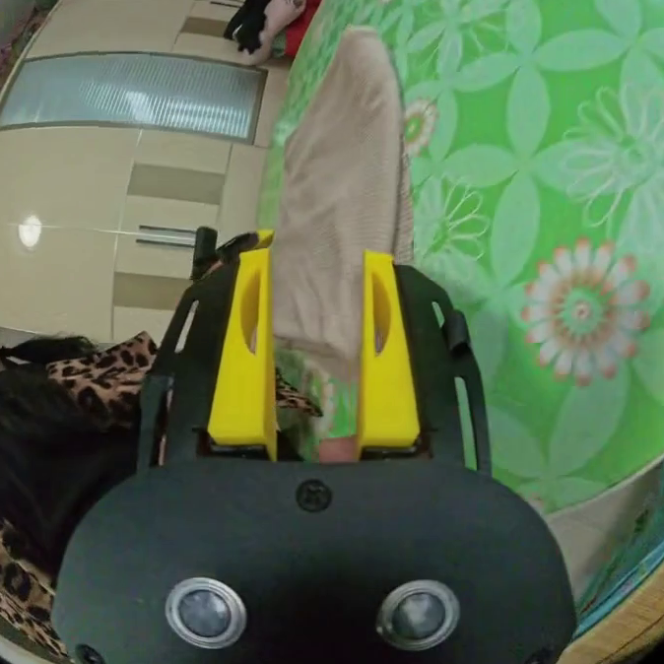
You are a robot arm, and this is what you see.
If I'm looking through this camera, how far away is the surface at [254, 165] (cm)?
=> About 113.9cm from the camera.
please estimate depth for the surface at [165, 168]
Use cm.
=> It's 97.8cm away.
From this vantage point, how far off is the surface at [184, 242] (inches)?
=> Around 43.4in.
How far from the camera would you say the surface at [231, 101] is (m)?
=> Around 1.000m.
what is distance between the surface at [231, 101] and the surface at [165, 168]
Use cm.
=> Close to 47.9cm.
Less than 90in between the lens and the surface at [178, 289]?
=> Yes
